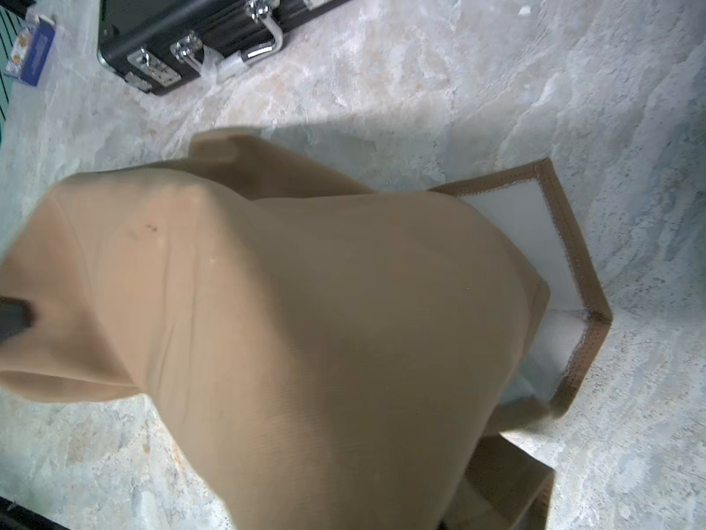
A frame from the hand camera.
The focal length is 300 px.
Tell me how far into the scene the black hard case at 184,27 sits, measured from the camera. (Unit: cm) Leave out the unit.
30.4
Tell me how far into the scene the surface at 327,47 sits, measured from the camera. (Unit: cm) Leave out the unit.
28.7
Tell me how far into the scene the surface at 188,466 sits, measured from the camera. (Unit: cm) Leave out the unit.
28.9
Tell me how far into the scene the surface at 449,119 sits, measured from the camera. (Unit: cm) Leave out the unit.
23.1
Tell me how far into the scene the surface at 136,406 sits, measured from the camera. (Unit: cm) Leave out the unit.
32.2
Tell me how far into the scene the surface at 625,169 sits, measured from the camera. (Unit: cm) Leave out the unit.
18.0
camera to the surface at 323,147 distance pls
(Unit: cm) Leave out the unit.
27.4
